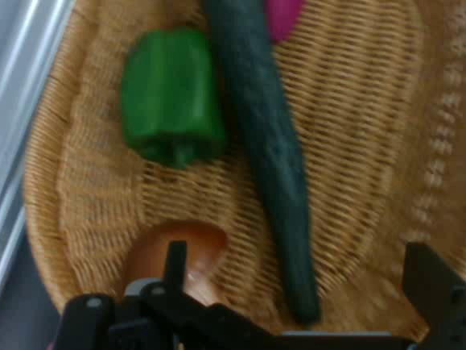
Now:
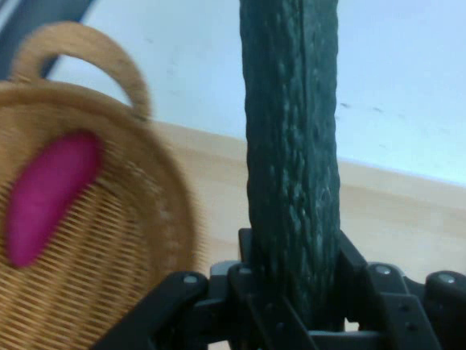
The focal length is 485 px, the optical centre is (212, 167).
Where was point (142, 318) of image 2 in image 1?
on the gripper
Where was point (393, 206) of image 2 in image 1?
out of view
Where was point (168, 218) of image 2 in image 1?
out of view
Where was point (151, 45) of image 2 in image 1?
out of view
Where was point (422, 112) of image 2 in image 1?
out of view
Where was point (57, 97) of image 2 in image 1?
out of view
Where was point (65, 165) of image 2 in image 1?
out of view
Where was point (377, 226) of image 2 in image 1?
out of view
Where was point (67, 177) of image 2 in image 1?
out of view
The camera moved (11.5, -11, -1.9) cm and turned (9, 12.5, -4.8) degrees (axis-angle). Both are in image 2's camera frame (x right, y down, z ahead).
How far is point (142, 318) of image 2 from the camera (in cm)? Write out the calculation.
In image 1: it moves with the camera, so can't triangulate
Depth by eye: about 11.4 cm
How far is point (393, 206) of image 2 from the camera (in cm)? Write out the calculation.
In image 1: out of view, so can't triangulate
Depth by eye: about 39.7 cm
